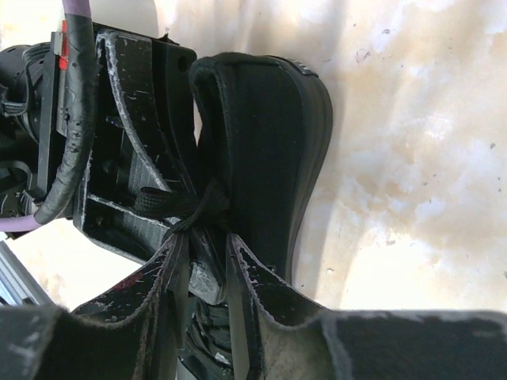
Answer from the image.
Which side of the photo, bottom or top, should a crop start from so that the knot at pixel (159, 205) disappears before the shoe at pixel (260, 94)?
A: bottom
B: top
A
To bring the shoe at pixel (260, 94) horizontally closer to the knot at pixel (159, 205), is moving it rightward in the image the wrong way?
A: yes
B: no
A
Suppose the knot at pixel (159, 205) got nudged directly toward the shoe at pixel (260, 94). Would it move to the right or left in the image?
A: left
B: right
B
